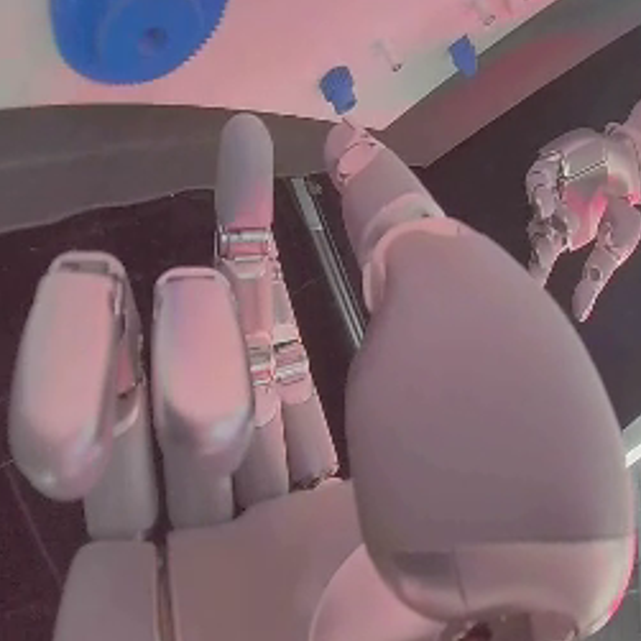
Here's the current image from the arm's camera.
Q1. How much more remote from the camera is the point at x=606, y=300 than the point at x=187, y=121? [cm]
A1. 75.3

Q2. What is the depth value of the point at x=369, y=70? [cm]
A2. 22.6

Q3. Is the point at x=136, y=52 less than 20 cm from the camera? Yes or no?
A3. yes

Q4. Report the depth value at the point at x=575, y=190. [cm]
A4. 25.1

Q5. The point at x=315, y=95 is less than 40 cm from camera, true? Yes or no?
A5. yes

